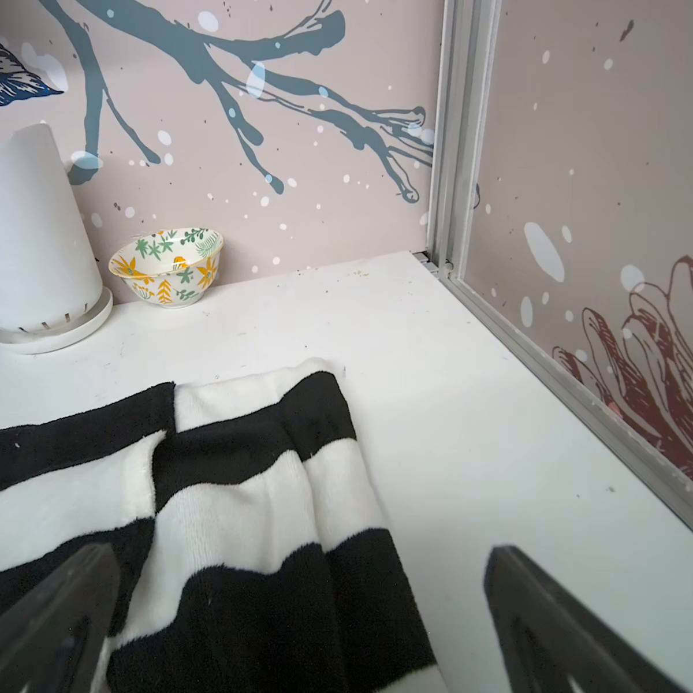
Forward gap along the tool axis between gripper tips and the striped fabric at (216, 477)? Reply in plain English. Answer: To be level with the striped fabric at (216, 477), the gripper must still advance 0.127 m.
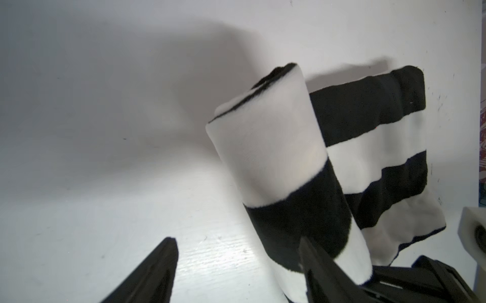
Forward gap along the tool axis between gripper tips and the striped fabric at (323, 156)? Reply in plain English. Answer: To be level with the striped fabric at (323, 156), the gripper must still advance 0.039 m.
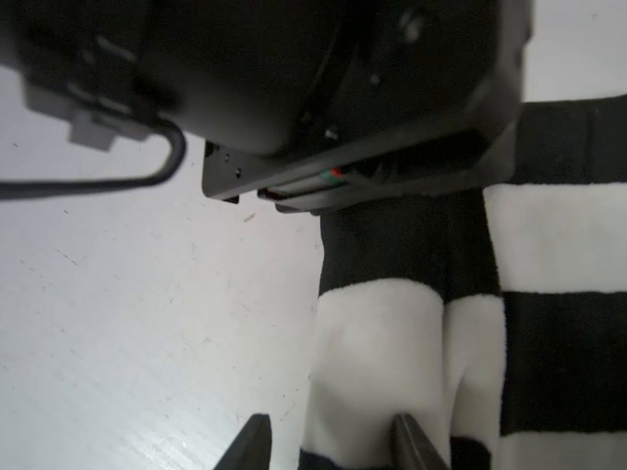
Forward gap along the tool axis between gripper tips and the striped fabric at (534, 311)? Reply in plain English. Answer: To be level with the striped fabric at (534, 311), the gripper must still advance 0.059 m.
